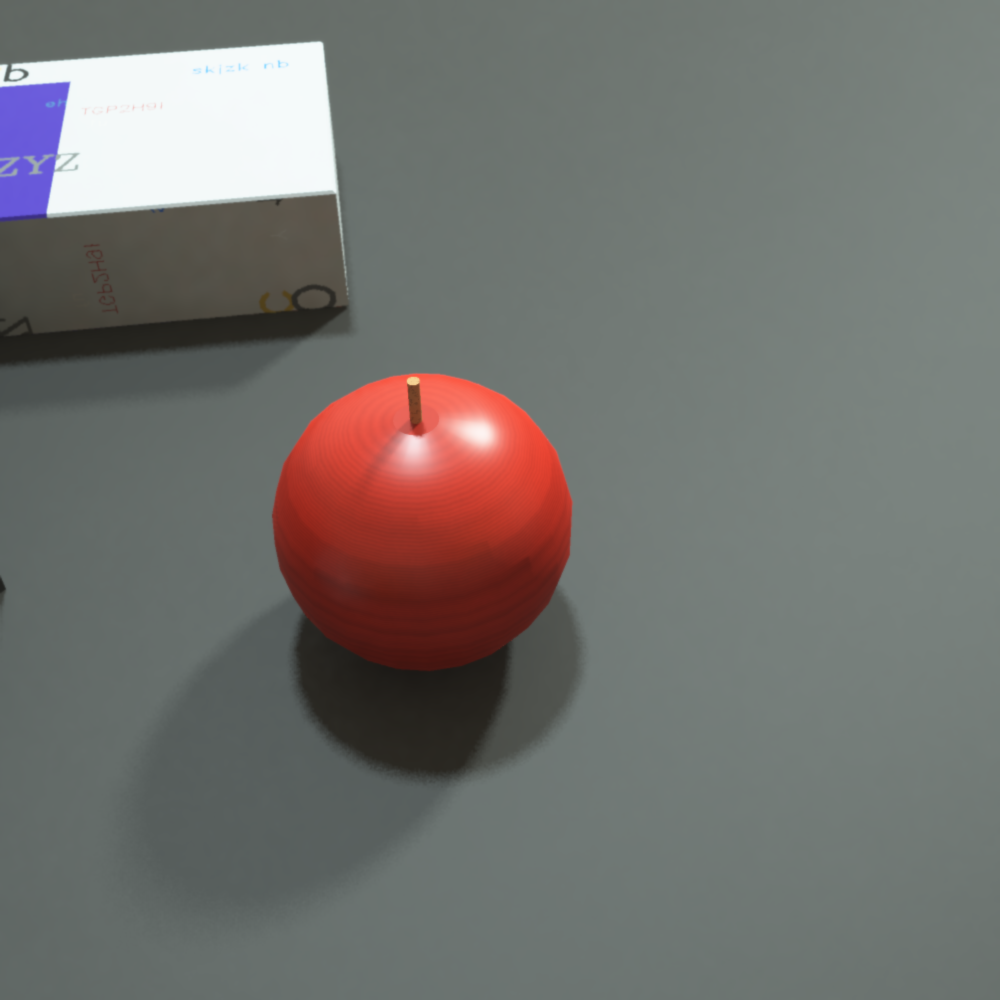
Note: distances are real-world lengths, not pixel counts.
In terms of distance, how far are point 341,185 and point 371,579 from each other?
213 mm

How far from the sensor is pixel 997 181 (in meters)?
0.429

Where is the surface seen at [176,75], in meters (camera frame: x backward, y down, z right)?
(-0.402, -0.130, -0.099)

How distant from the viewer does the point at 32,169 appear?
1.201 ft

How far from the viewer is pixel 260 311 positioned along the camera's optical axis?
382 millimetres

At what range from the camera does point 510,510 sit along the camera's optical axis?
259mm

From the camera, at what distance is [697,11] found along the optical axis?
51.4 cm

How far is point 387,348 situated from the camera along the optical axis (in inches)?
14.64

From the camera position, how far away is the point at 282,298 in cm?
38.0

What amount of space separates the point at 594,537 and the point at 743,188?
0.535 feet

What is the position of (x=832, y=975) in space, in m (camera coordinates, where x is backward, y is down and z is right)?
(-0.244, 0.088, 0.062)

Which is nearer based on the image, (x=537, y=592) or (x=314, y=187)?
(x=537, y=592)

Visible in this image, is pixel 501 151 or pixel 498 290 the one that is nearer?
pixel 498 290

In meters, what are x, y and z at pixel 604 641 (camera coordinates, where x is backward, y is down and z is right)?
(-0.298, 0.032, 0.024)

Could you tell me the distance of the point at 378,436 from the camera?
0.261 m

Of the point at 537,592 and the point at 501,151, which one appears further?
the point at 501,151

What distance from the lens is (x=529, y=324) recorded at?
1.243 feet

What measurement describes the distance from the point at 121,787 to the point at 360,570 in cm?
7.1

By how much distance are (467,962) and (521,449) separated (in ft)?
0.326

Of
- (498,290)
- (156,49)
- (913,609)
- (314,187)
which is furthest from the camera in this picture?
(156,49)

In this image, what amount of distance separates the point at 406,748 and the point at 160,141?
198 mm

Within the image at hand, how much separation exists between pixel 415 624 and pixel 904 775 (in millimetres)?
107

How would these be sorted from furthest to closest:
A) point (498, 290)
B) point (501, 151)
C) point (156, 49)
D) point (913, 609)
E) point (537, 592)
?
point (156, 49) → point (501, 151) → point (498, 290) → point (913, 609) → point (537, 592)
